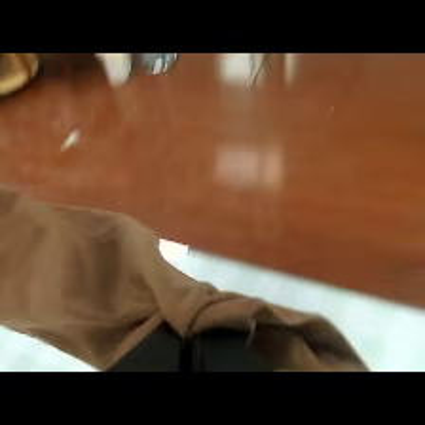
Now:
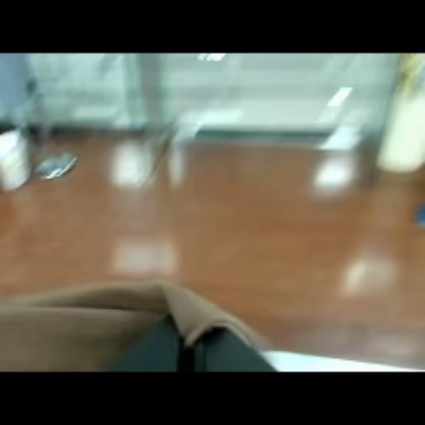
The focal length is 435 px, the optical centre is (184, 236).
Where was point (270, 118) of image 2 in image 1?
out of view
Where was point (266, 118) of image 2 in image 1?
out of view
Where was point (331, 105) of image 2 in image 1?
out of view
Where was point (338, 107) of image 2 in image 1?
out of view
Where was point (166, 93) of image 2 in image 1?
out of view
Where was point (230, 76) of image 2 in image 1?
out of view
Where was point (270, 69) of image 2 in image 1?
out of view
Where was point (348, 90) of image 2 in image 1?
out of view
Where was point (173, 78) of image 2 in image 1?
out of view
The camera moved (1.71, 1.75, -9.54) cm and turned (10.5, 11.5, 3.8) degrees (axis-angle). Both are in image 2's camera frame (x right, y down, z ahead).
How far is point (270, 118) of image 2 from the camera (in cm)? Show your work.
In image 1: out of view, so can't triangulate
Estimated depth: about 105.4 cm
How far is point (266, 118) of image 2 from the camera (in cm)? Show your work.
In image 1: out of view, so can't triangulate
Estimated depth: about 105.7 cm
